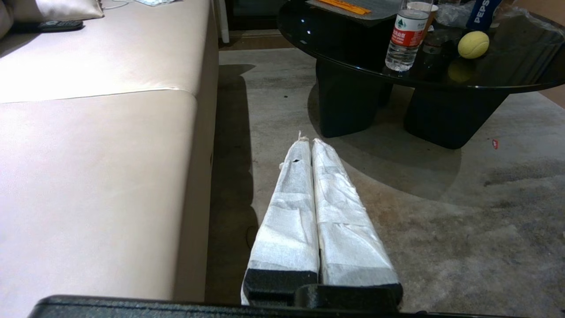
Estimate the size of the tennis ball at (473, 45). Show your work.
Actual span ~ 6.3 cm
Endpoints: (468, 33), (479, 56)
Apparent span = sqrt((479 - 468)**2 + (56 - 33)**2) = 25 px
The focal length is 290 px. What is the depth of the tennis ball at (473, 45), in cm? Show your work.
Distance from the camera = focal length * actual span / apparent span = 290 * 6.3 / 25 = 73.1 cm
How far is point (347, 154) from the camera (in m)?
1.09
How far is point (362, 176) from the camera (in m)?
1.01
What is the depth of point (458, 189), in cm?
96.9
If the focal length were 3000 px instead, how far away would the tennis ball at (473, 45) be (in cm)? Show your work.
Distance from the camera = focal length * actual span / apparent span = 3000 * 6.3 / 25 = 756.0 cm
